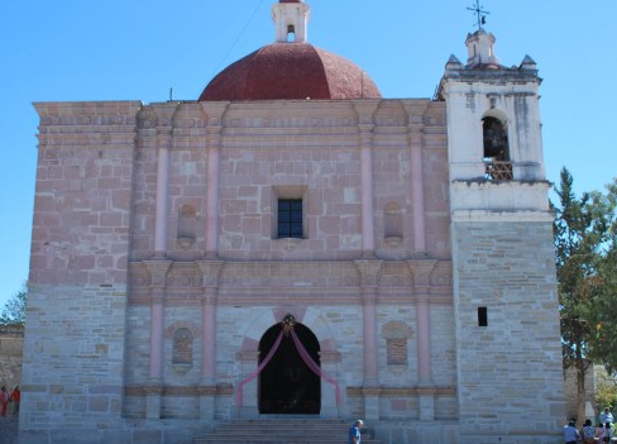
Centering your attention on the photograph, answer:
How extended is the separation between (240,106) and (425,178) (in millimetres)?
5116

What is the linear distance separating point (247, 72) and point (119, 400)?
10265 millimetres

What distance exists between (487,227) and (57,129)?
11281 mm

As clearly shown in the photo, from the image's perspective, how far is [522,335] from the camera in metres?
18.5

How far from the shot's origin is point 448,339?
18.9 m

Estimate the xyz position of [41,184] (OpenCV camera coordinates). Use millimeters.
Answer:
(-6892, -978, 19902)

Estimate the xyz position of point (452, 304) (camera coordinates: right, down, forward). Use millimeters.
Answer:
(3518, 2016, 19120)

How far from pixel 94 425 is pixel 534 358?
10.5 metres

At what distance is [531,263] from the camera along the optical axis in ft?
62.2

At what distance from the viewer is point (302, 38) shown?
82.3ft

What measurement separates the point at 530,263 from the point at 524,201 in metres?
1.60

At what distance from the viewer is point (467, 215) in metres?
19.2

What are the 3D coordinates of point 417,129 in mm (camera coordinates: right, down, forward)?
(2805, -2369, 20045)

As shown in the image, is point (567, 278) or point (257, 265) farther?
point (567, 278)

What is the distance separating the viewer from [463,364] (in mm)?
18357

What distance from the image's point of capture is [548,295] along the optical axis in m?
18.8

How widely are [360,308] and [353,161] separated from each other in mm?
3814

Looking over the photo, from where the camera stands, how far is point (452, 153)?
19790 millimetres

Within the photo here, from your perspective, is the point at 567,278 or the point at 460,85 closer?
the point at 460,85

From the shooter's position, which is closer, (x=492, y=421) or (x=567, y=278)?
(x=492, y=421)

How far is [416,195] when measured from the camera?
64.6ft
